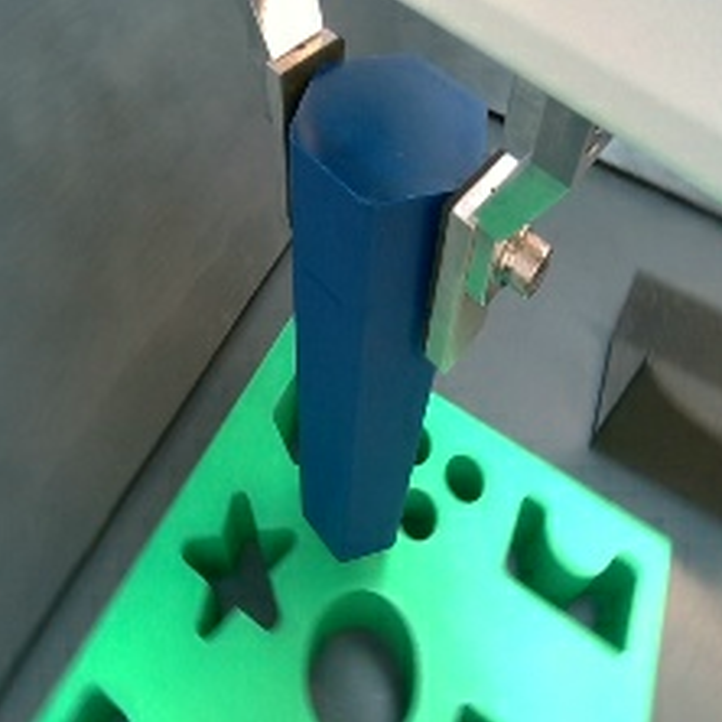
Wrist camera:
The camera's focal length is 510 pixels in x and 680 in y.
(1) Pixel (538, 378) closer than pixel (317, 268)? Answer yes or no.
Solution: no
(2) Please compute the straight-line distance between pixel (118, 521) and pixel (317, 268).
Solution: 22.8 centimeters
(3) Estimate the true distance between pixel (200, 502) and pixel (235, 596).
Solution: 5.1 centimeters
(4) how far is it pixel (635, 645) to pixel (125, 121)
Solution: 35.7 centimeters
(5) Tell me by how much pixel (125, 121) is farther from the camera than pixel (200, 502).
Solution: 5.1 centimeters
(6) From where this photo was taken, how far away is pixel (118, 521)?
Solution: 30.1 centimeters
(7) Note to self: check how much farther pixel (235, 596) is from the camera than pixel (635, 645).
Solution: 3.7 centimeters
